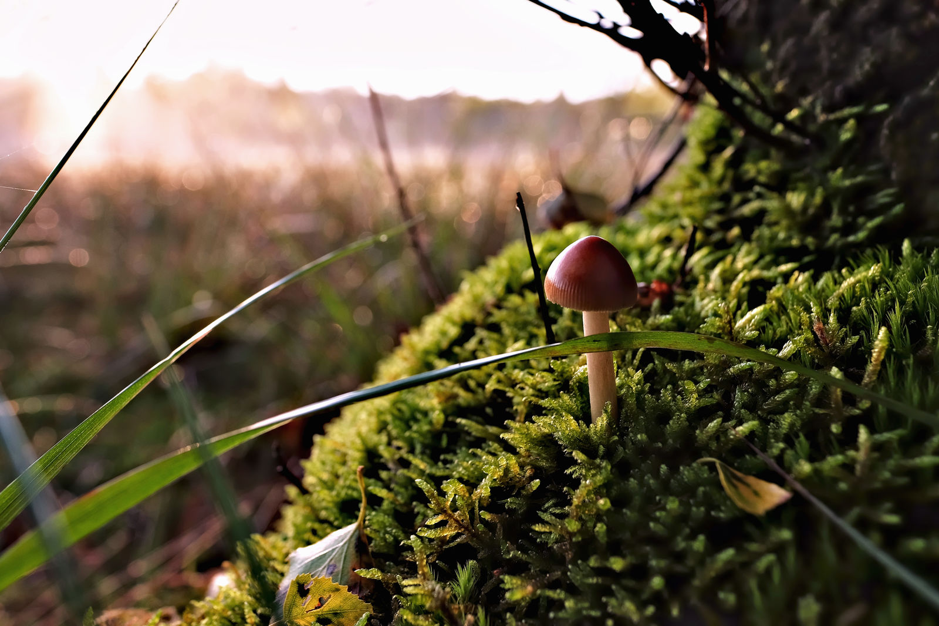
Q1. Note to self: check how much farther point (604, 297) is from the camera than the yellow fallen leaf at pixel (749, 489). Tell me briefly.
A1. Close to 3 cm.

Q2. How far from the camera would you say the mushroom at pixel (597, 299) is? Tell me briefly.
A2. Somewhere near 24 cm.

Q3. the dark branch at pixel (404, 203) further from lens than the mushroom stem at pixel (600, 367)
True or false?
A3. true

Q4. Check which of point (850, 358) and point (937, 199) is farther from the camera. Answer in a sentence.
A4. I think point (937, 199).

